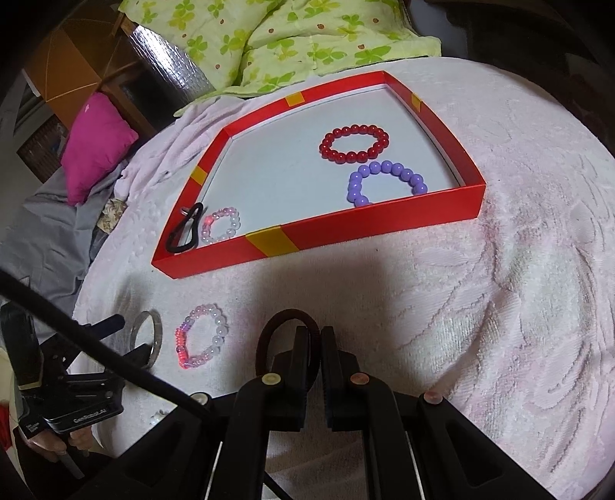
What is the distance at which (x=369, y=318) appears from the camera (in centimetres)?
12.3

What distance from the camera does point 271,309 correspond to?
14.9 centimetres

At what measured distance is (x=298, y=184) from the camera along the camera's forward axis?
0.634ft

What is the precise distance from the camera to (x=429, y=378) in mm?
95

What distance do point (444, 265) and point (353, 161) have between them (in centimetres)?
11.5

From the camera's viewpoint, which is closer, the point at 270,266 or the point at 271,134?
the point at 270,266

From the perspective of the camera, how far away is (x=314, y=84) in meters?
0.38

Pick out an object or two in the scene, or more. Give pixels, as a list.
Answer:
- black cable (115, 362)
- silver bangle (157, 334)
- magenta pillow (96, 142)
- red bead bracelet (354, 145)
- pale pink bead bracelet (221, 224)
- black hair tie (185, 234)

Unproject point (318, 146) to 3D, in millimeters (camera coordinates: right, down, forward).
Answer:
(6, -125, 214)

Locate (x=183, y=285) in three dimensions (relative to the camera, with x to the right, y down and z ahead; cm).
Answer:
(-12.3, 1.4, 20.2)

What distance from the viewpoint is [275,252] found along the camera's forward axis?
6.35 inches

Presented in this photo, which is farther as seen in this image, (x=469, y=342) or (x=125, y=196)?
(x=125, y=196)

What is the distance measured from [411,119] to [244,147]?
21.9 cm

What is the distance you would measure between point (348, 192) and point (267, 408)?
145 mm

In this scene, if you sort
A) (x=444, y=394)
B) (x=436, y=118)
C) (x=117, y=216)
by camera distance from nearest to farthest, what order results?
(x=444, y=394), (x=436, y=118), (x=117, y=216)

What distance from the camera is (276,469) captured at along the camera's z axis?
98 millimetres

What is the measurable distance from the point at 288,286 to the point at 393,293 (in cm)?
6.6

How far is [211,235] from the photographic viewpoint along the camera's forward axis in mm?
206
